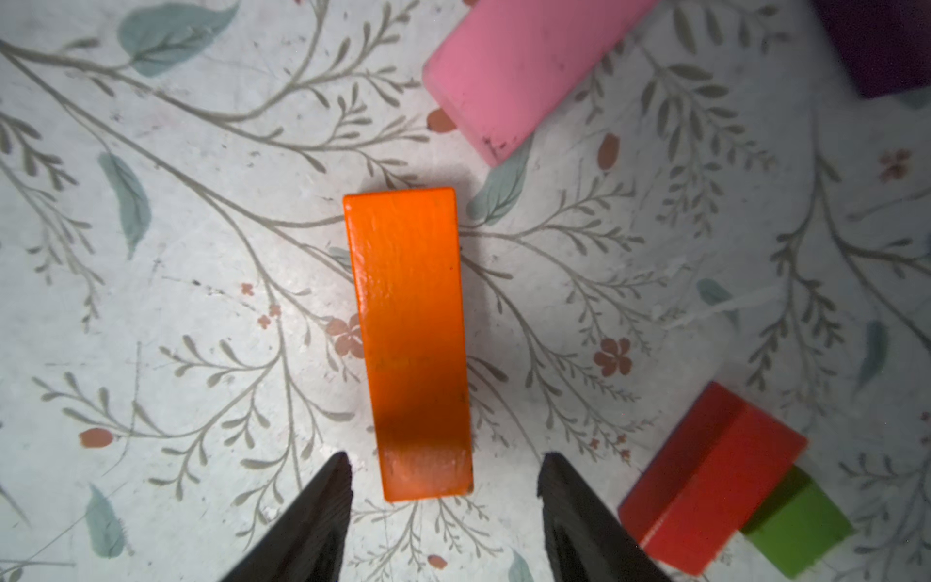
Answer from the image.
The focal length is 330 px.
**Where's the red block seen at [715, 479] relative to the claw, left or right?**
right

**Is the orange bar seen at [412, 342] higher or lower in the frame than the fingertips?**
higher

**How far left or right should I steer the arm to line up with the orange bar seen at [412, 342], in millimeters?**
left 11

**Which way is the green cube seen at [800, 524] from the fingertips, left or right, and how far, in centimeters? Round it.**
right 12

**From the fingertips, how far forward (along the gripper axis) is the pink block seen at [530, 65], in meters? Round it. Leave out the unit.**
0.03

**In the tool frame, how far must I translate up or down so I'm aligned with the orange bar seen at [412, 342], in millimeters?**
up 34

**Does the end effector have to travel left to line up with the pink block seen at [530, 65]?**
no

